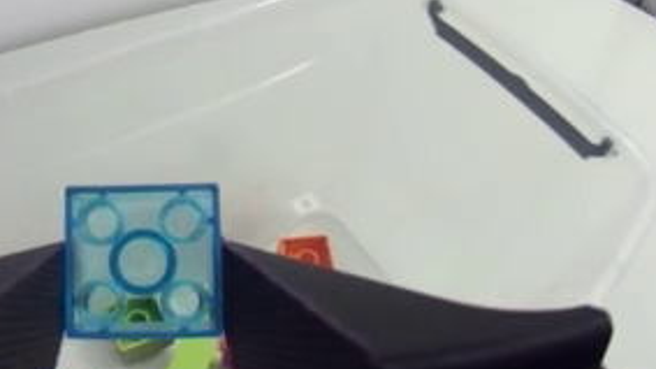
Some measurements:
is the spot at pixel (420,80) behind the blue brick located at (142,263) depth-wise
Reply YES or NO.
YES
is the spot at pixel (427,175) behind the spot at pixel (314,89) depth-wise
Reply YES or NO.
YES
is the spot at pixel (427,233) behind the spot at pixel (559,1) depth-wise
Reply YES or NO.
NO
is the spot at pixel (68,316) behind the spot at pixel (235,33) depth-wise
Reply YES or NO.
NO
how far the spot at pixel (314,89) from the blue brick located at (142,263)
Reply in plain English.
Roughly 19.4 cm in a straight line.
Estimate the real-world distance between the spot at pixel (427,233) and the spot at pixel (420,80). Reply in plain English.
Approximately 13.9 cm.
